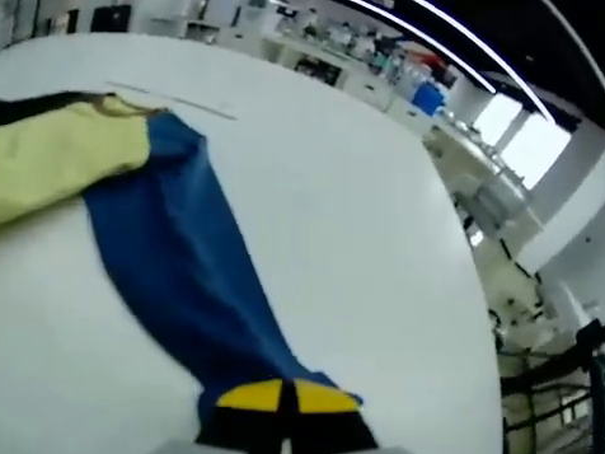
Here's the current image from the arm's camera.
(1) Compare the depth of the spot at pixel <336, 80> and the blue sleeve at <183, 260>; which is closer to the camera? Return JSON.
Solution: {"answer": "blue sleeve at <183, 260>"}
(2) Find the distance between the blue sleeve at <183, 260> and the spot at pixel <482, 117>. In cm, please. Return JSON.
Solution: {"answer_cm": 609.2}
(3) how far away is the spot at pixel <375, 258> from the camera in this shot
In cm, please. Return JSON.
Solution: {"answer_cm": 27.7}
(4) Camera-to-spot at pixel <393, 182> range (cm)? Return JSON.
Solution: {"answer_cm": 45.0}
